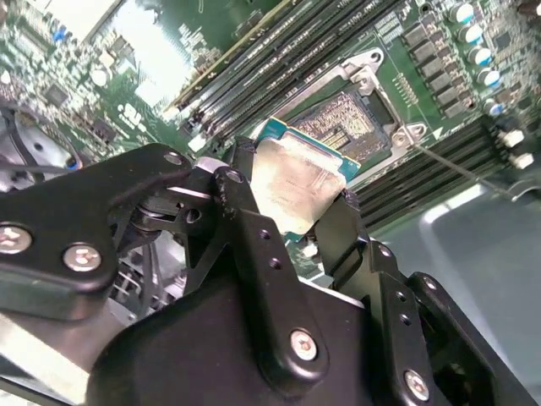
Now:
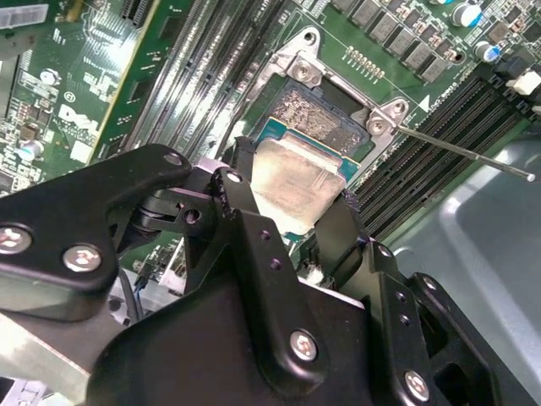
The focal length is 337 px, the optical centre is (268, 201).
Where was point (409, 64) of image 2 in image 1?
[438, 100]
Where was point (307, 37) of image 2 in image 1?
[373, 56]
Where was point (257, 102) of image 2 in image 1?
[314, 95]
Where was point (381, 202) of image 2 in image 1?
[379, 202]
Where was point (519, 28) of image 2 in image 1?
[516, 97]
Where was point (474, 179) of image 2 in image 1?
[452, 200]
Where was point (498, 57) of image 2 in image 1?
[497, 114]
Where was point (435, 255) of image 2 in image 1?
[411, 252]
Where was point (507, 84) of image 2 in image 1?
[499, 135]
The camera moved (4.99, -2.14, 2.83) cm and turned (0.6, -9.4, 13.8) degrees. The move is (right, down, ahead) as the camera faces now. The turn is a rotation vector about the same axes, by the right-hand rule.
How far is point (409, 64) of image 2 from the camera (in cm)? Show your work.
Same point in image 1: (438, 100)
Lens distortion: small
Without the rotation = (438, 100) rotated by (-0.6, 9.4, -13.8) degrees = (480, 46)
Disparity in x = 480 - 409 = 71 px
Pixels from centre = 480 - 268 = 212 px
Depth = (focal length * move right - pixels from centre * move ahead) / disparity = (337 * 4.99 - 212 * 2.83) / 71 = (1681.63 - 599.96) / 71 = 1081.67 / 71 = 15.2 cm
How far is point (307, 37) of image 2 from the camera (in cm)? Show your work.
Same point in image 1: (373, 56)
Lens distortion: small
Without the rotation = (373, 56) rotated by (-0.6, 9.4, -13.8) degrees = (396, 23)
Disparity in x = 396 - 307 = 89 px
Pixels from centre = 396 - 268 = 128 px
Depth = (focal length * move right - pixels from centre * move ahead) / disparity = (337 * 4.99 - 128 * 2.83) / 89 = (1681.63 - 362.24) / 89 = 1319.39 / 89 = 14.8 cm
